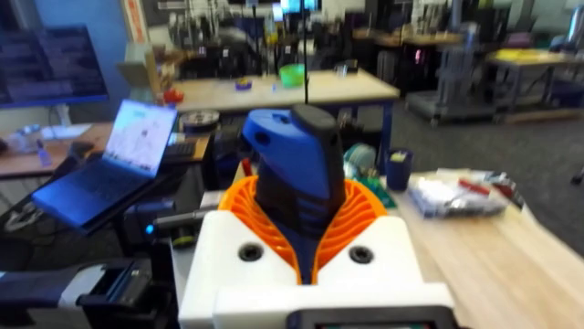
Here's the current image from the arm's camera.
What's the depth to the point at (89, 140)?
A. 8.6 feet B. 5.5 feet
B. 5.5 feet
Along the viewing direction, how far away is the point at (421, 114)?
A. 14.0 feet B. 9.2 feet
A. 14.0 feet
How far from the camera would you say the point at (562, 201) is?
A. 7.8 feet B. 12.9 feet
A. 7.8 feet
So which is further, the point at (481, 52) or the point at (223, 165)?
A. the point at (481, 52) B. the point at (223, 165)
A. the point at (481, 52)
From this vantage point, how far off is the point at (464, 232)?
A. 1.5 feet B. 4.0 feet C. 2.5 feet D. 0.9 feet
C. 2.5 feet
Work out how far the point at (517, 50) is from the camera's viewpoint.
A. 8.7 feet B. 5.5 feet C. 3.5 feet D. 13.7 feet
D. 13.7 feet
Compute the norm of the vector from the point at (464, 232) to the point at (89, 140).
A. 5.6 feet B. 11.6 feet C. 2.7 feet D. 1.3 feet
A. 5.6 feet
